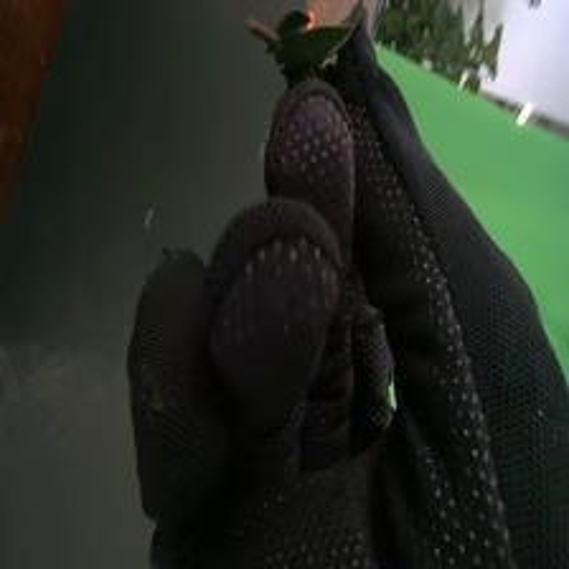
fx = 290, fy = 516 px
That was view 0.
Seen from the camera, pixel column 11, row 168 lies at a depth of 3 inches.
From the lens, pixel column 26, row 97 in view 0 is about 3 inches away.
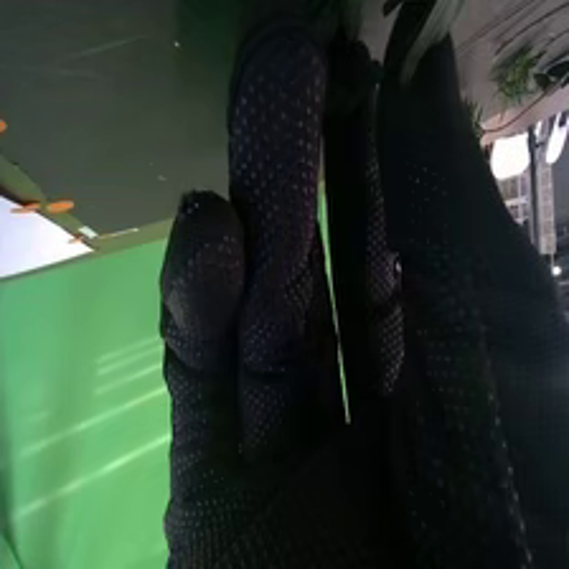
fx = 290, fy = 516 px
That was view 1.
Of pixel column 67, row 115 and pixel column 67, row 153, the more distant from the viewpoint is pixel column 67, row 153.
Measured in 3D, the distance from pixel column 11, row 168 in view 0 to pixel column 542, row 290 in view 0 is 52 inches.
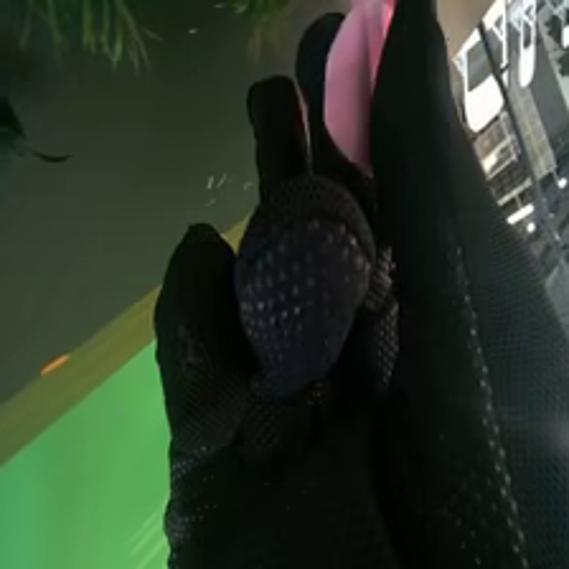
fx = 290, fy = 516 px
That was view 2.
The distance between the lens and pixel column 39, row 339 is 7 inches.
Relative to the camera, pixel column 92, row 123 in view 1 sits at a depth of 5 inches.
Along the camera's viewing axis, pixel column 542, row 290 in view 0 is 39 inches out.
